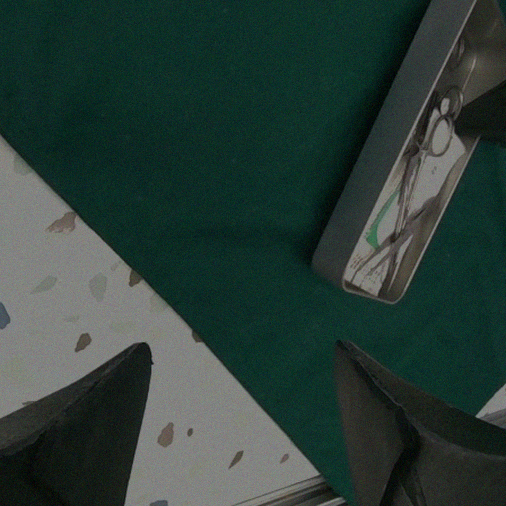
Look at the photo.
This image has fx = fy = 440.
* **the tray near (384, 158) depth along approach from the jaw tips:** 6 in.
